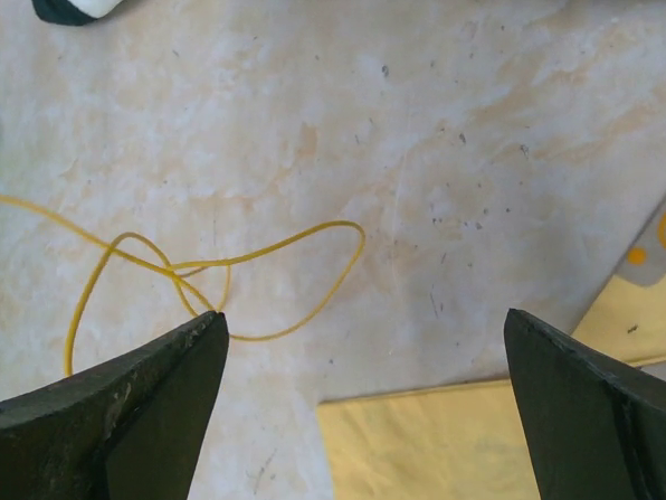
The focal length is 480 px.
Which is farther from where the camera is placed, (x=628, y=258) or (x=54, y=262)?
(x=54, y=262)

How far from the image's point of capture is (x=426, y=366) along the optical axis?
23.1 cm

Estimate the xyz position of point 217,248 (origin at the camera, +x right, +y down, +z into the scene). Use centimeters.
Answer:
(-7.0, -0.1, 30.3)

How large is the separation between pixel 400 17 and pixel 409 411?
197mm

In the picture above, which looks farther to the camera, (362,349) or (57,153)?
(57,153)

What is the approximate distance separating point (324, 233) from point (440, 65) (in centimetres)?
10.4

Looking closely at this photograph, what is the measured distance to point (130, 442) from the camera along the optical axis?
9.1cm

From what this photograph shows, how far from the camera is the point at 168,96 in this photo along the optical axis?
1.084 feet

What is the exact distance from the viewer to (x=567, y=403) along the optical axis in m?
0.097

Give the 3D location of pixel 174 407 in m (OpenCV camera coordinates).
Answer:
(-0.035, 0.035, 0.110)

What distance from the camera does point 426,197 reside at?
0.233m

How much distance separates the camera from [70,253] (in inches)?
14.91

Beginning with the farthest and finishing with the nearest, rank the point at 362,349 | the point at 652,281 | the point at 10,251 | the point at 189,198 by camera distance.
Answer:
the point at 10,251 → the point at 189,198 → the point at 362,349 → the point at 652,281

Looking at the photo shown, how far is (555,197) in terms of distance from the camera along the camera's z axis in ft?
0.663

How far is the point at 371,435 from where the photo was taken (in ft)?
0.791

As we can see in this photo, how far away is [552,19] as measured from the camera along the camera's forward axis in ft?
0.672

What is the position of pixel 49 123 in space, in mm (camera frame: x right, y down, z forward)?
(-221, -99, 398)

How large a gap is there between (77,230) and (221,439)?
0.193 m

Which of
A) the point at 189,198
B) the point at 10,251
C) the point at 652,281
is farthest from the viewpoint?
the point at 10,251

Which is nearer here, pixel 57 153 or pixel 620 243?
pixel 620 243

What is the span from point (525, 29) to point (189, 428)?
0.209m

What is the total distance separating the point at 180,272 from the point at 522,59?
234mm

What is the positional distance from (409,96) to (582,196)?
0.097m
